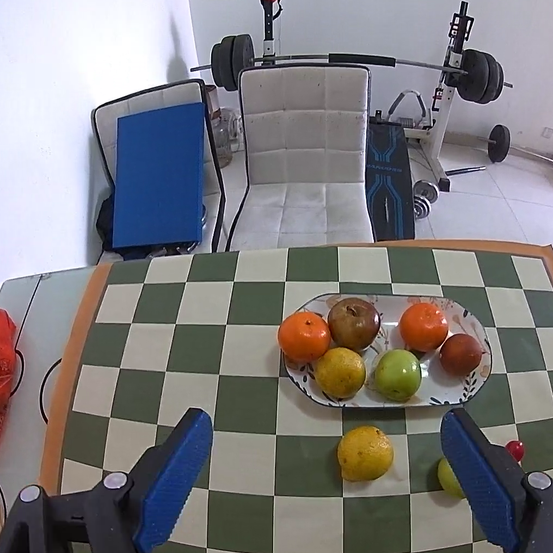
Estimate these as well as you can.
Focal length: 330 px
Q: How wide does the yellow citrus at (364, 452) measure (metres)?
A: 0.06 metres
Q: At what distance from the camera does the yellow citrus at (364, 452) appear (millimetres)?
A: 316 millimetres
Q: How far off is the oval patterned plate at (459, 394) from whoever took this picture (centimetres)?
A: 39 centimetres
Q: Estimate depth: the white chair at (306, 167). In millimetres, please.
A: 1023 millimetres
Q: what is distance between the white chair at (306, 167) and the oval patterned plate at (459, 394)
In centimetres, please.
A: 90 centimetres
